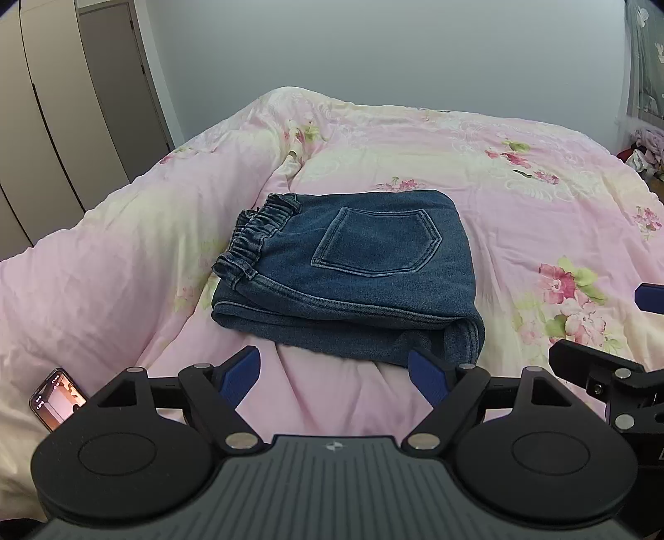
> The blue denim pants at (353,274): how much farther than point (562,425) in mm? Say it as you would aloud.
Two hundred ninety-one millimetres.
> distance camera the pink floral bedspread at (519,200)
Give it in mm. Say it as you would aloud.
Four hundred eighty-nine millimetres.
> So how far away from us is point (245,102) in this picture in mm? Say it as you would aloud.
Two thousand one hundred thirty-eight millimetres.
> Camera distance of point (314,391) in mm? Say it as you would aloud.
Three hundred ten millimetres.
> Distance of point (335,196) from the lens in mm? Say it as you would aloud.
Four hundred sixty-two millimetres.
